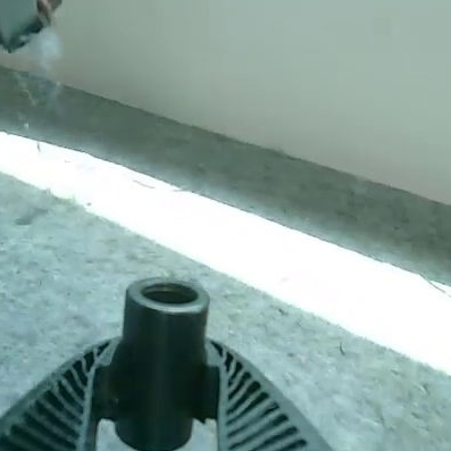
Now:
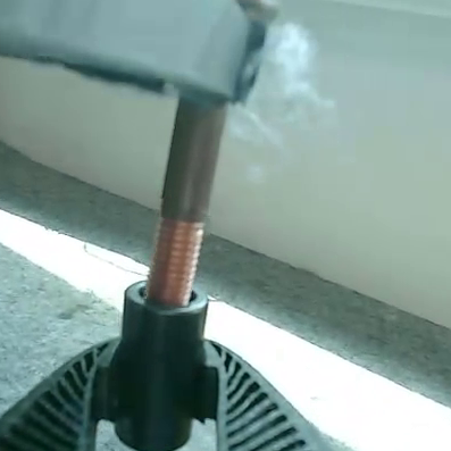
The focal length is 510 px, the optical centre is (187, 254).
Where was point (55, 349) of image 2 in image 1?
[15, 256]
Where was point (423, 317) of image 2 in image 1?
[393, 187]
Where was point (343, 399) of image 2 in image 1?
[313, 276]
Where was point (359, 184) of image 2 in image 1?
[325, 50]
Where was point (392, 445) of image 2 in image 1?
[361, 316]
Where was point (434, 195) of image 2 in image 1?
[403, 55]
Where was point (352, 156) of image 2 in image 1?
[316, 17]
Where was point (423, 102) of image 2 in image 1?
out of view
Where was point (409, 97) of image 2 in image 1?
out of view
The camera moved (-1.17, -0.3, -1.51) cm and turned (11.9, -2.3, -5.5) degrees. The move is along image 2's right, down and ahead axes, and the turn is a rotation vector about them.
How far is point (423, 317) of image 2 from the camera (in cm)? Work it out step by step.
Match in image 1: (393, 187)
Lens distortion: small
Corrected for the turn = (393, 187) rotated by (-11.9, 2.3, 5.5) degrees = (417, 314)
Shift in x = 417 - 423 = -6 px, too small to triangulate
Estimated depth ≈ 46.6 cm
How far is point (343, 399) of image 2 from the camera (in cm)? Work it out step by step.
Match in image 1: (313, 276)
Lens distortion: small
Corrected for the turn = (313, 276) rotated by (-11.9, 2.3, 5.5) degrees = (332, 399)
Shift in x = 332 - 343 = -11 px
Pixels from centre = 332 - 187 = 145 px
Depth = (focal length × move right - pixels from centre × move ahead) / shift = (510 × (-1.17) - 145 × (-1.51)) / (-11) = (-596.7 - (-218.95)) / (-11) = -377.75 / (-11) = 34.3 cm
